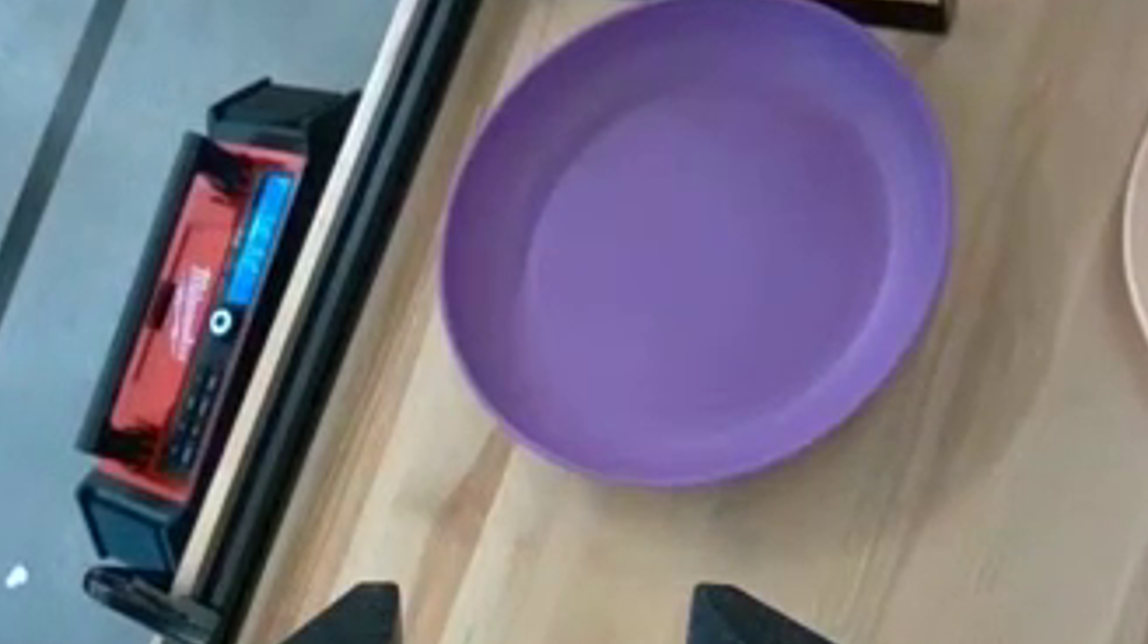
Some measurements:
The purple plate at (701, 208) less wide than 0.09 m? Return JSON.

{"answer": false}

